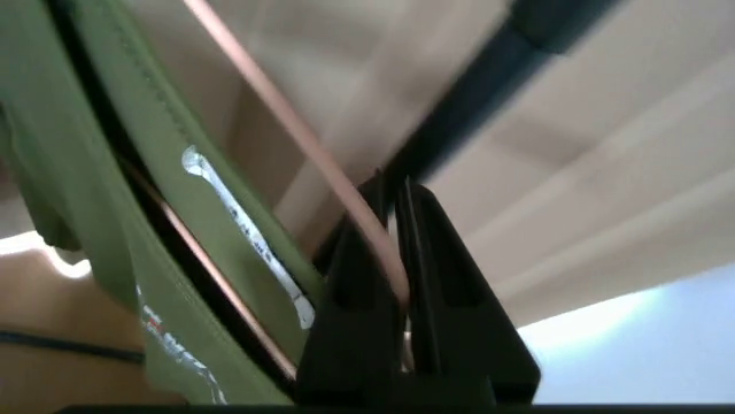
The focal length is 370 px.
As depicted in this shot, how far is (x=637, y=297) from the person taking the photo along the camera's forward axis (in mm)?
772

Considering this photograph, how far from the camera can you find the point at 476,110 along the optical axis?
0.120m

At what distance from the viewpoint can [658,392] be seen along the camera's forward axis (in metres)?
0.721

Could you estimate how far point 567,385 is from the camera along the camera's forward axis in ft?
2.908

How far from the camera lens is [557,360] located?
91.8cm

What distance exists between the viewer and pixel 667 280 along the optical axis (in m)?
0.727

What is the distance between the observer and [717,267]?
2.191ft
